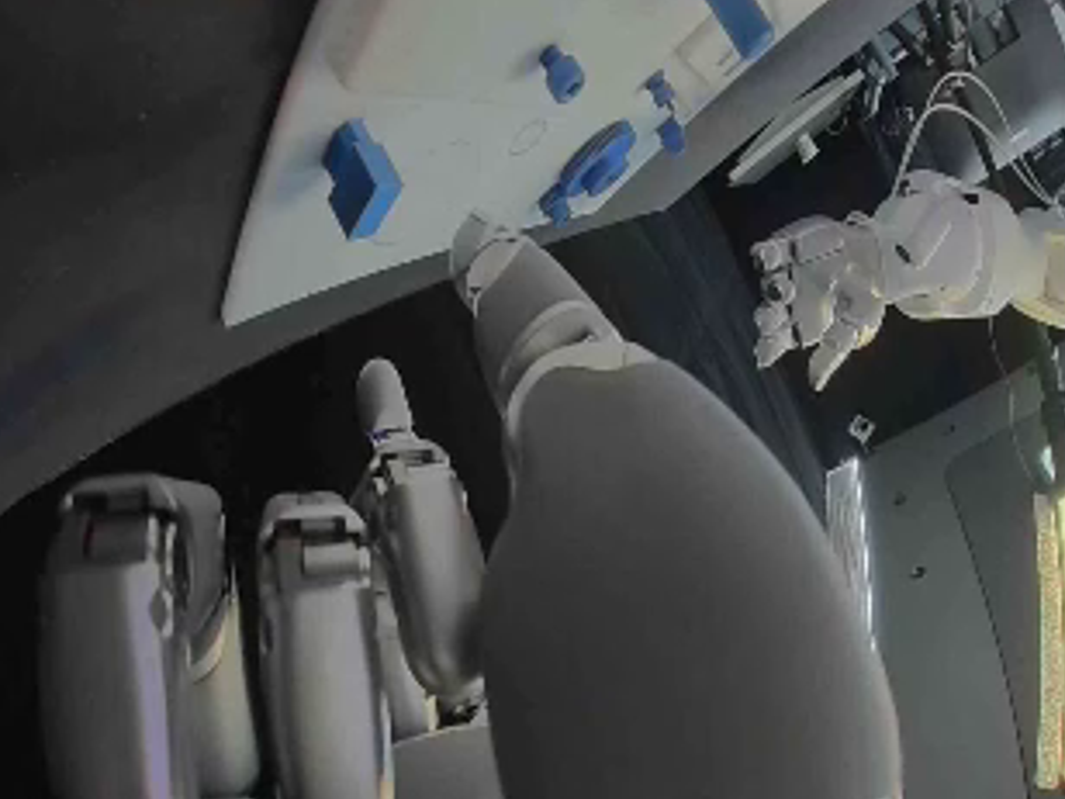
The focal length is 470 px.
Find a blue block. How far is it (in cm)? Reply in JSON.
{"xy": [368, 181], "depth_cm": 13.1}
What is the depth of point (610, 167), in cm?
28.8
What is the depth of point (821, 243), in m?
0.352
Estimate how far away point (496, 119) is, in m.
0.186
